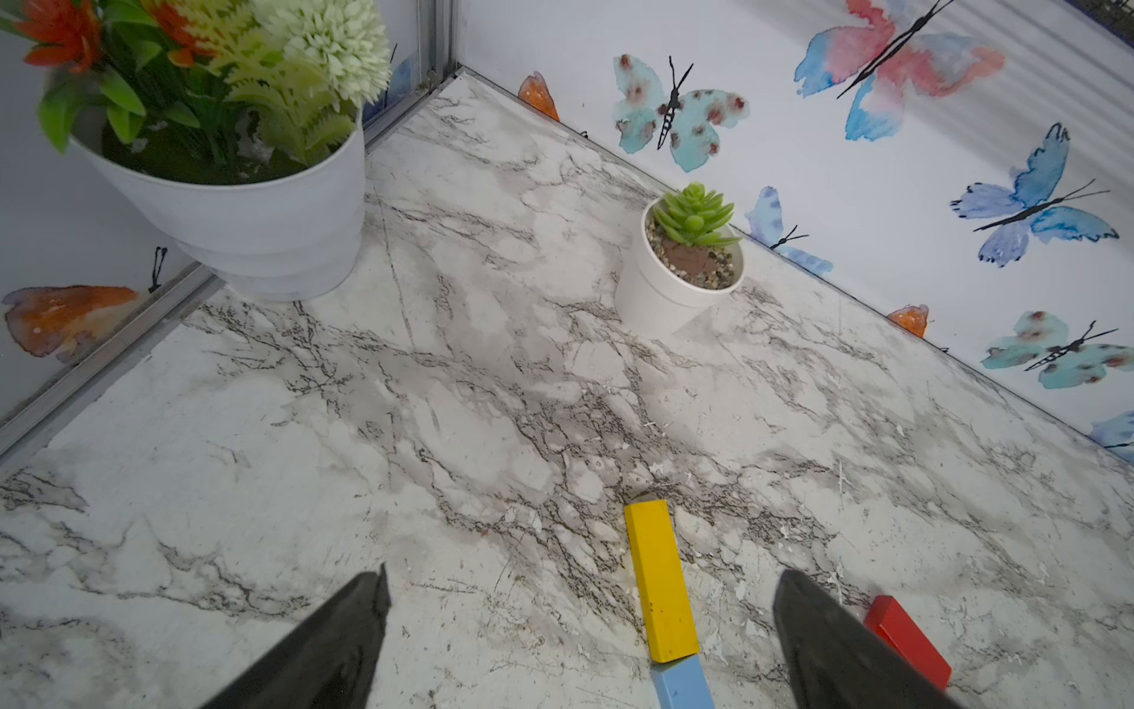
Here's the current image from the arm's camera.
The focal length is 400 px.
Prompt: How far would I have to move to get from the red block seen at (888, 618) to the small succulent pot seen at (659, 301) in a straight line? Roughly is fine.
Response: ~29 centimeters

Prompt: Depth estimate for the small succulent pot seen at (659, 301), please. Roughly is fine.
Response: ~32 centimeters

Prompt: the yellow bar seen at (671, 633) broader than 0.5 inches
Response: yep

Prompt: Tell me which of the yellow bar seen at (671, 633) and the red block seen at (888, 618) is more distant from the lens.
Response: the red block

